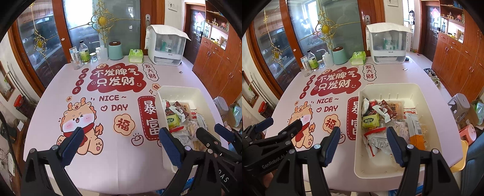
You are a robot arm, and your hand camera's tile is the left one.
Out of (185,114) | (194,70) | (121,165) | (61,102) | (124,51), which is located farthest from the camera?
(194,70)

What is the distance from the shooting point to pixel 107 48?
0.620 metres

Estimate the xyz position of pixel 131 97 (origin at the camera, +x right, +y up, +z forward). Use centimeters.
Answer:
(4.9, 2.0, 42.3)

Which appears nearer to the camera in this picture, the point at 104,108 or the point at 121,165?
the point at 121,165

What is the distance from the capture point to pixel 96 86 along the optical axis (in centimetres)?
48.8

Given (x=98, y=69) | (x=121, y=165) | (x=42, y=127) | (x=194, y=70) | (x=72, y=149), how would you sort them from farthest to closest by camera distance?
(x=194, y=70) > (x=98, y=69) > (x=42, y=127) > (x=121, y=165) > (x=72, y=149)

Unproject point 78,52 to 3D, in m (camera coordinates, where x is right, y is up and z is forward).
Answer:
(-0.332, 0.399, 0.607)

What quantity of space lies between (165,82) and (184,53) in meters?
3.157

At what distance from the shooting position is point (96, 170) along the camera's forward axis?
0.239 metres

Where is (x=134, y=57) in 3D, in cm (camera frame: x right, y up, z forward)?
(9.9, 31.5, 59.9)

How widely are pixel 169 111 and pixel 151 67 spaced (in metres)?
0.380

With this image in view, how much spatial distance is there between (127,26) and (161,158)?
33.23 inches

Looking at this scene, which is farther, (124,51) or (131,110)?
(124,51)

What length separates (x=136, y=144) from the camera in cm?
29.3

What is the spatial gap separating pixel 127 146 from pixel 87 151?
0.143m

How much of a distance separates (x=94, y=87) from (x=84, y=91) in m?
0.061

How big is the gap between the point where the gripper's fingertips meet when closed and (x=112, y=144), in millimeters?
204

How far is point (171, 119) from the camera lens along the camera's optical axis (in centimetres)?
28.4

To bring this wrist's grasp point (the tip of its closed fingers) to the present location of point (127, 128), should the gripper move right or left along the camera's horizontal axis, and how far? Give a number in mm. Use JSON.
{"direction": "right", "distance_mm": 26}

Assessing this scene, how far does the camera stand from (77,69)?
2.078 ft

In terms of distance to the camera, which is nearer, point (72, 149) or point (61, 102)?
point (72, 149)

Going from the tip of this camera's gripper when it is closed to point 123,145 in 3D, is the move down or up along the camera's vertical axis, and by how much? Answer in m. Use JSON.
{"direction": "down", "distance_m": 0.113}

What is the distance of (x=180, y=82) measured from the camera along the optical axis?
482 mm

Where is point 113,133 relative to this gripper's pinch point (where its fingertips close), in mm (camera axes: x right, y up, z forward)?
(-26, -80, 194)

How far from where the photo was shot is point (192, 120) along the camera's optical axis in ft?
0.935

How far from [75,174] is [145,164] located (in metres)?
0.245

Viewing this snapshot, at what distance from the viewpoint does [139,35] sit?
0.608m
